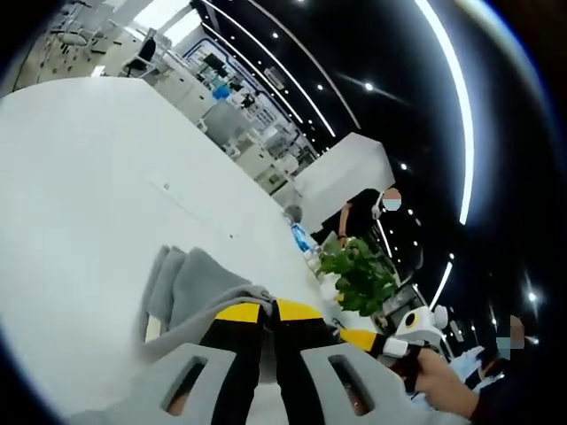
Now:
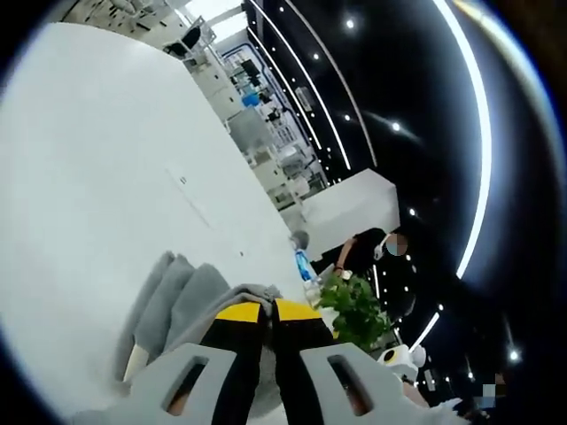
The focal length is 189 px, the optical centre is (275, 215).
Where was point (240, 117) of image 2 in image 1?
[214, 111]
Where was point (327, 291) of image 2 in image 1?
[326, 257]
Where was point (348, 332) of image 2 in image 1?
[352, 291]
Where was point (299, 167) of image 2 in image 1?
[283, 146]
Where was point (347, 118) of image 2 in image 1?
[320, 87]
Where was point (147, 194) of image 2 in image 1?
[139, 205]
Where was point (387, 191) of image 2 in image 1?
[375, 150]
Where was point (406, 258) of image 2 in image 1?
[408, 212]
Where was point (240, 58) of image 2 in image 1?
[202, 54]
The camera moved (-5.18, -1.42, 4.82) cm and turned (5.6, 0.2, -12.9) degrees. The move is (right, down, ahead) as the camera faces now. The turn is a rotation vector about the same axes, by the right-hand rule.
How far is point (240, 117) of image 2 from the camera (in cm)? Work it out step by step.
In image 1: (214, 111)
Lens distortion: too large to triangulate
Depth by eye: about 201.2 cm
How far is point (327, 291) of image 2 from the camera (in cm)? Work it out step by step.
In image 1: (326, 257)
Lens distortion: too large to triangulate
Depth by eye: about 69.9 cm
